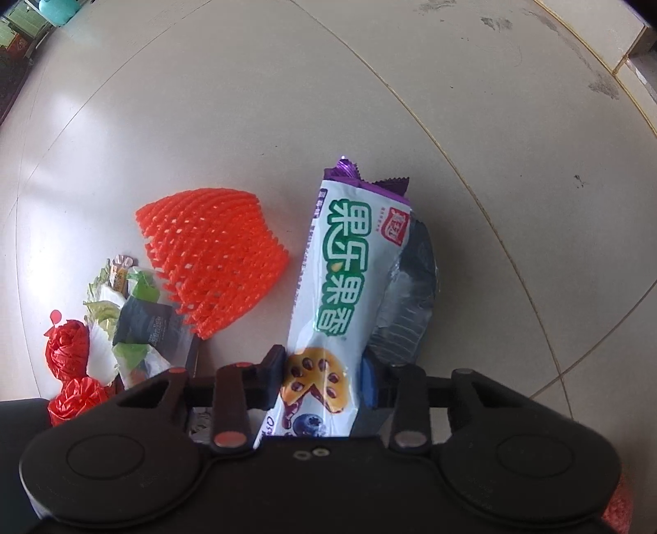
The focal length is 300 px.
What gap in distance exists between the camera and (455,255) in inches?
6.93

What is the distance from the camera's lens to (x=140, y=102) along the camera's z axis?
0.25 m

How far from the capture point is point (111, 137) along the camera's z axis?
25.7 cm

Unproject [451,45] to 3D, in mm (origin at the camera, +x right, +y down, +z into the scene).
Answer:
(116, -209, 192)

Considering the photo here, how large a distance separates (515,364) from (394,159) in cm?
15.8

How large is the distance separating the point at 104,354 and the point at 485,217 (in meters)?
0.31

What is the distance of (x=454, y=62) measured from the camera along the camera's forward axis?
0.19 m

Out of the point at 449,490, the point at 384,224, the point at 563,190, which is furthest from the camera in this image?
the point at 563,190

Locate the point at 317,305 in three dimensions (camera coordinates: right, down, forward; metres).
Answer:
(-0.002, 0.010, 0.113)

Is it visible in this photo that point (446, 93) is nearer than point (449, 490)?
No

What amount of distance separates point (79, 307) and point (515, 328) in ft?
1.25

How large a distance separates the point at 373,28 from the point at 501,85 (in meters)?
0.13

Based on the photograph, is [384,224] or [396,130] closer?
[384,224]

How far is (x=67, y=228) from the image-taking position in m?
0.26

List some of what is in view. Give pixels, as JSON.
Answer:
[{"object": "orange foam fruit net", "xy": [214, 255]}]

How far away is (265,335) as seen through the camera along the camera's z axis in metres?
0.20

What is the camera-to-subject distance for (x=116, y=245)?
23.4 cm

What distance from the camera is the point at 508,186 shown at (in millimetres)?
172
